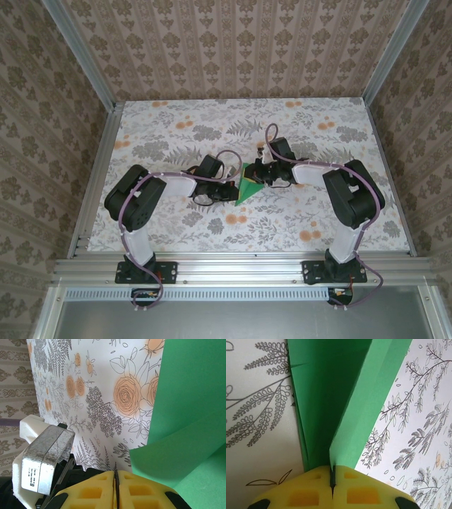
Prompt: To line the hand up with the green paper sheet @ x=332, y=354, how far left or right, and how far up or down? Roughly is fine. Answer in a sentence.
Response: Move 0 cm left and 5 cm up to align with the green paper sheet @ x=332, y=354.

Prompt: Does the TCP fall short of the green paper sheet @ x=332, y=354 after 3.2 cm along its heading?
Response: No.

